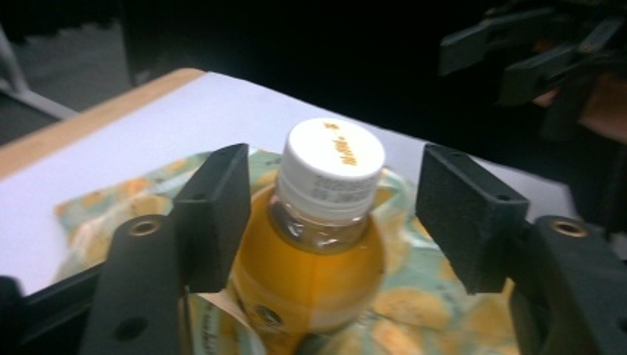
> What's the z-distance of the white cap at pixel (336, 151) from the camera, in centimetres? Number only.
9.3
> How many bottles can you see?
Just one bottle.
> Depth to point (607, 95), please. Report lengths in centimetres. Number only.
25.4
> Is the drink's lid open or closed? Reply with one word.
Closed
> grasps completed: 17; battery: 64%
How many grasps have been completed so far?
17 grasps
> Which of point (450, 231) and point (102, 191) is the camera farther from?
point (102, 191)
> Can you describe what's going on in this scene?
A bottle of orange liquid with a white top sits between the dark jaws of a gripper. Beneath and around it is crinkled, patterned material in yellow and pale green, resting on a white table with a wood-coloured edge. The background is mostly dark, with another dark mechanical part at the upper right.
> Of point (49, 156) and point (277, 290), is the latter farther from the camera?
nope
